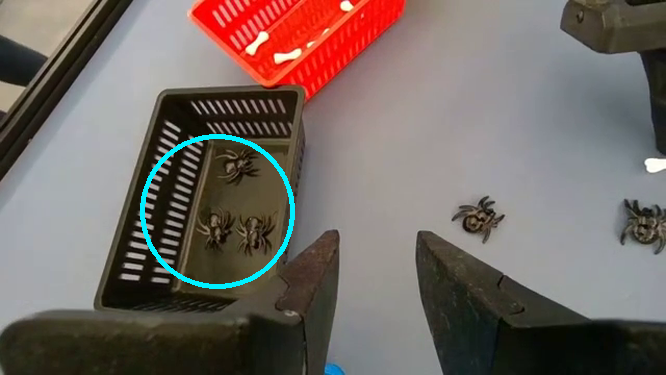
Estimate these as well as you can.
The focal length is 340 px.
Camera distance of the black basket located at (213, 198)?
about 10.6 inches

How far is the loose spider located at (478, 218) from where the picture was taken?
about 8.8 inches

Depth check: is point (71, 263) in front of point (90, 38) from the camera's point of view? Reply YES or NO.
YES

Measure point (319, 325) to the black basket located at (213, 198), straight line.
about 8.6 inches

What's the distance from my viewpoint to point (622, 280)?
about 7.8 inches

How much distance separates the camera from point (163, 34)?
about 13.7 inches

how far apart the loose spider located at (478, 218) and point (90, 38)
about 16.7 inches

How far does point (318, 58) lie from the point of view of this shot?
about 9.5 inches

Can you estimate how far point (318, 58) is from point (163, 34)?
about 8.2 inches

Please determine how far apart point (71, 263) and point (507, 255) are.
about 13.4 inches

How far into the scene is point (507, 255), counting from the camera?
about 8.5 inches

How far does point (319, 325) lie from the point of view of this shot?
about 2.9 inches

